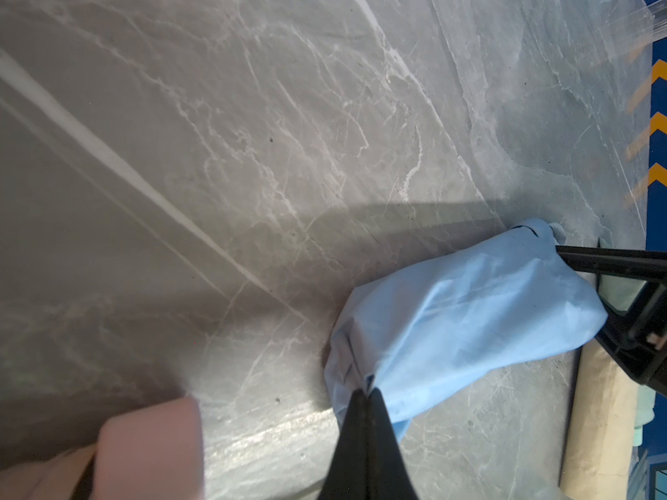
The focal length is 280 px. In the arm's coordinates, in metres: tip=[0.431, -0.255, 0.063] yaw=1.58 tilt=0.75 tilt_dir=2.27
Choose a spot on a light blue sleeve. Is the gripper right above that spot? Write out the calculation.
Light blue sleeve: pixel (492, 306)
Where the gripper would land: (312, 358)
Gap right in the image ≈ 0.077 m
Gap up in the image ≈ 0.021 m
Image right, in the arm's axes = (cos(yaw), sin(yaw)) = (cos(1.58), sin(1.58)) = (-0.009, 1.000)
Image up, in the arm's axes = (-sin(yaw), cos(yaw)) = (-1.000, -0.009)
Move = gap right × image right + gap up × image up = 0.077 × (-0.009, 1.000) + 0.021 × (-1.000, -0.009) = (-0.022, 0.077) m
New position = tip + move = (0.431, -0.255) + (-0.022, 0.077) = (0.409, -0.178) m
Length of the move = √((-0.022)² + 0.077²) = 0.080 m
Lined up (within 0.02 m)? 0.080 ≥ 0.02, so no
